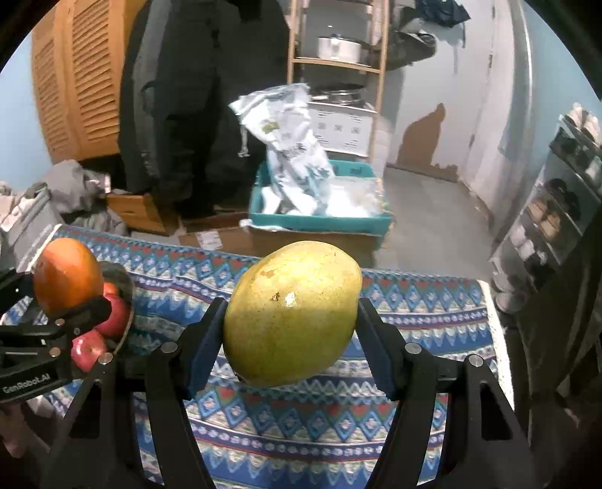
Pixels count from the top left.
- Which object has the greater depth, point [170, 266] or point [403, 257]? Tell me briefly.
- That would be point [403, 257].
- What's the camera depth reading for point [232, 325]? Tell me briefly.
- Approximately 4 in.
- dist point [232, 325] to point [170, 266]? Tell me briefly.
- ~14 in
- Work out how far point [207, 391] is from the camera's viewpoint. Tell me briefly.
- It's roughly 10 in from the lens.
- I'd like the distance from the camera to point [131, 125]. Tell me briefly.
- Its depth is about 20 in.
- Tell me how far into the scene point [211, 433] sits, measured from the camera. Tell me briefly.
- 8 in, roughly.
